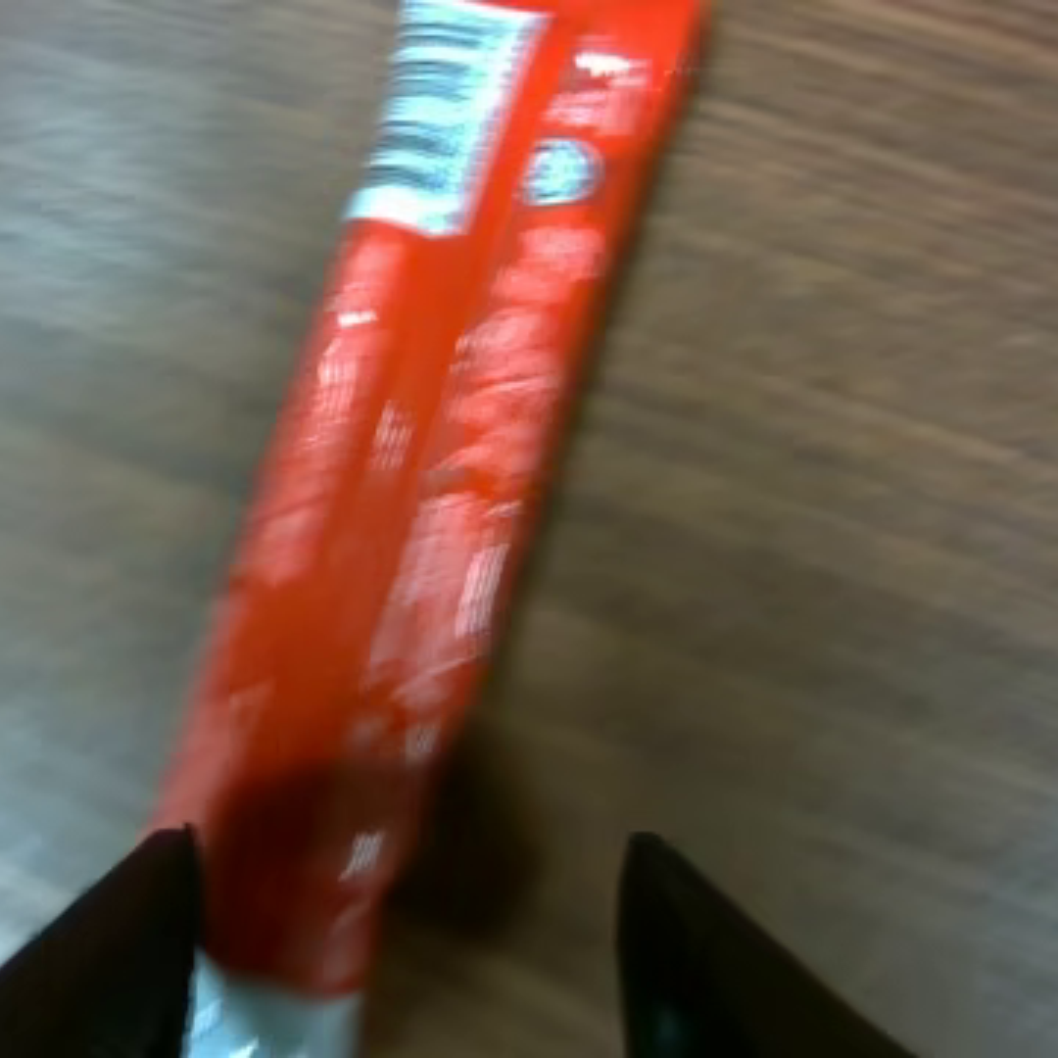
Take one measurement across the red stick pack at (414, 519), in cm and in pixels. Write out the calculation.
Real span ≈ 3.1 cm
Edge pixels: (262, 473), (521, 552)
Apparent span = √((521 - 262)² + (552 - 473)²) = 271 px
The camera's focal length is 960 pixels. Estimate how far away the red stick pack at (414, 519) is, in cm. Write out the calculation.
Depth = focal length · real span / apparent span = 960 · 3.1 / 271 = 11.0 cm
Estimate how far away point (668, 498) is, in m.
0.115
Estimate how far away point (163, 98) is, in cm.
12.7
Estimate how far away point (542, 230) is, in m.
0.111
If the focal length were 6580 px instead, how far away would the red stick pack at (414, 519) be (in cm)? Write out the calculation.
Depth = focal length · real span / apparent span = 6580 · 3.1 / 271 = 75.3 cm
